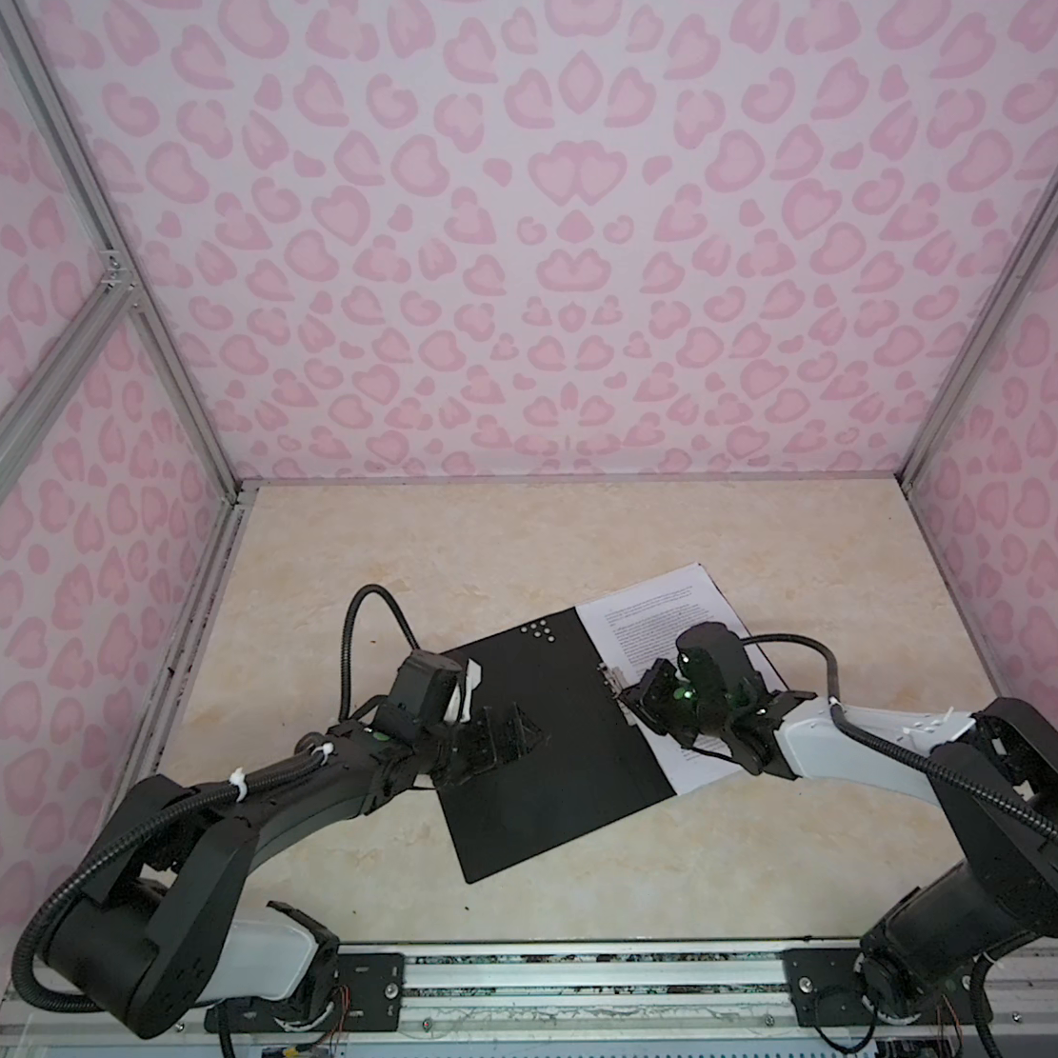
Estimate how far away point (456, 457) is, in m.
1.239
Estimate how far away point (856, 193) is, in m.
0.907
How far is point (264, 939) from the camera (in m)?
0.570
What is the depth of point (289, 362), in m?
1.093
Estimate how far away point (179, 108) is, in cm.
82.3
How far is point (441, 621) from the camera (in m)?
1.055
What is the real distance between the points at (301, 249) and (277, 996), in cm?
86.3
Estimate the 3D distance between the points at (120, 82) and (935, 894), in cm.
115.2
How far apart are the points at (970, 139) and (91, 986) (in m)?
1.175
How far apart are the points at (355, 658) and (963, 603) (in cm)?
94.5
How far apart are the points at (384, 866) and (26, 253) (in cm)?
80.6
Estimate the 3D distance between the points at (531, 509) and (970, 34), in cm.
81.0
